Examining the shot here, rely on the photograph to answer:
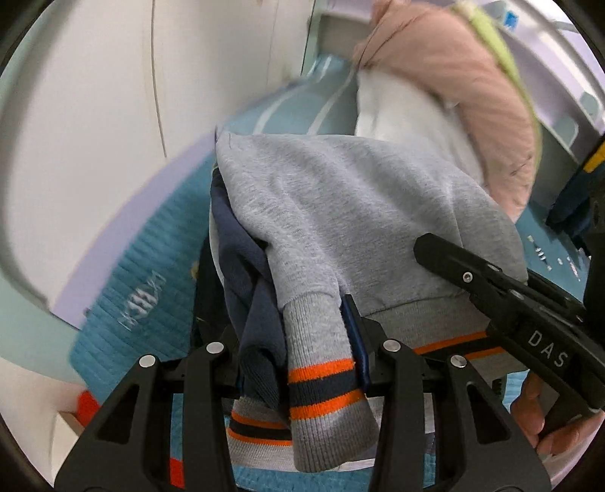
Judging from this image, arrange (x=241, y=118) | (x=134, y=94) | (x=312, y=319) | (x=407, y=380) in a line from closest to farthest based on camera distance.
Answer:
1. (x=407, y=380)
2. (x=312, y=319)
3. (x=134, y=94)
4. (x=241, y=118)

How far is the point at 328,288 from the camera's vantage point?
92mm

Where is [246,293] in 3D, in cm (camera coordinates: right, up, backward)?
(-2.4, -2.1, -9.5)

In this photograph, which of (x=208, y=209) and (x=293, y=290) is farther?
(x=208, y=209)

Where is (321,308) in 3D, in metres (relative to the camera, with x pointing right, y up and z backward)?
(0.007, -0.024, -0.084)

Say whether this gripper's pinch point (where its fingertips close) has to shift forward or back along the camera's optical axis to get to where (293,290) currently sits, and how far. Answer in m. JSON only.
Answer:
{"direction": "back", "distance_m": 0.042}

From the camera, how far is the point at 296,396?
2.42 inches

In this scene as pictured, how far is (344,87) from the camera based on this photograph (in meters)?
0.64

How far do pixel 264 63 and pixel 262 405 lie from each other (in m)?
0.69

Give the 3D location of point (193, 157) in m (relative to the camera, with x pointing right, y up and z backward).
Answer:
(-0.218, 0.172, -0.403)

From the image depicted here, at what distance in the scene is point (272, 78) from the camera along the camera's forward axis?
56.6 centimetres

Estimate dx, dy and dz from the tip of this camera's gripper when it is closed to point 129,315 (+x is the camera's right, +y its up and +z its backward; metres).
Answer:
(-0.241, -0.064, -0.117)

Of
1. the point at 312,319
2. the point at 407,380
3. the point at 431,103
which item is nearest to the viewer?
the point at 407,380

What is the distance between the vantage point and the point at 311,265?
9.7 centimetres

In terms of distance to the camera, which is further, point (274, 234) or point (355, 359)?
point (274, 234)

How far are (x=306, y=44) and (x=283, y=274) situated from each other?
941mm

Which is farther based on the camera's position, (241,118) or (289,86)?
(289,86)

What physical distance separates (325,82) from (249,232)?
0.78 meters

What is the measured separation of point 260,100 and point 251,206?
0.56 meters

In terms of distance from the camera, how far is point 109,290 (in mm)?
254

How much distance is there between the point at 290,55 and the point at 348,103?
281 millimetres

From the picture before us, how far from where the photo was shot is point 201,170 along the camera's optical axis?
16.77 inches

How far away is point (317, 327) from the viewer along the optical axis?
7.8 cm

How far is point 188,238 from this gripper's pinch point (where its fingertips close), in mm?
285

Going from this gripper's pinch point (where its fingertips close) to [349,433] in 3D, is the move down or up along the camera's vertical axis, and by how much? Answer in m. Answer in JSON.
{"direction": "down", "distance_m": 0.023}

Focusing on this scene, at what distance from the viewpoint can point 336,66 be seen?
0.74 metres

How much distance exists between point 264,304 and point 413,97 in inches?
19.09
